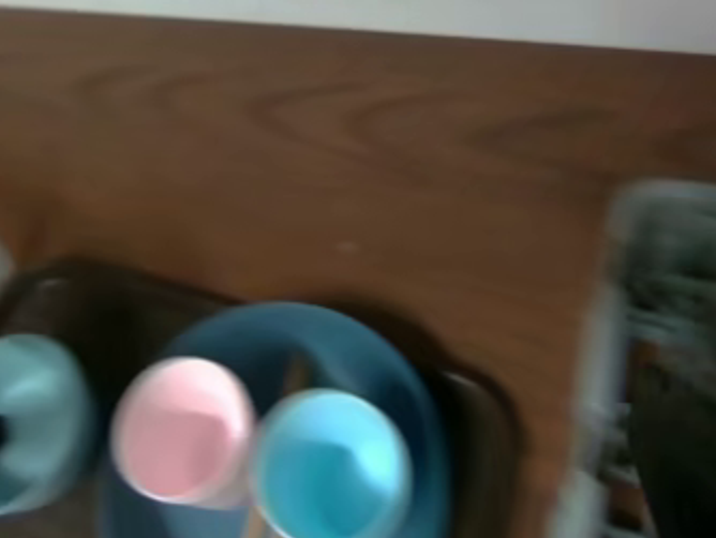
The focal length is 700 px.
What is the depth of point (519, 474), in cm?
40.2
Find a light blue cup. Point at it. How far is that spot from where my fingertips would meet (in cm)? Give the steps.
Where the fingertips would meet: at (275, 423), depth: about 9.5 cm
Light blue cup: at (333, 464), depth: about 42.4 cm
Forward = object depth - fingertip depth = 42.4 - 9.5 = 32.9 cm
Right of the fingertips: about 3.5 cm
Down from the fingertips: about 14.6 cm
Distance = sqrt(forward^2 + right^2 + down^2) = sqrt(32.9^2 + 3.5^2 + 14.6^2) = 36.2 cm
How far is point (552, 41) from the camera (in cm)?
57.9
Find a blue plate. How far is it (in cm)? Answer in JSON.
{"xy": [251, 335], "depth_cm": 46.5}
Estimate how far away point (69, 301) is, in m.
0.56
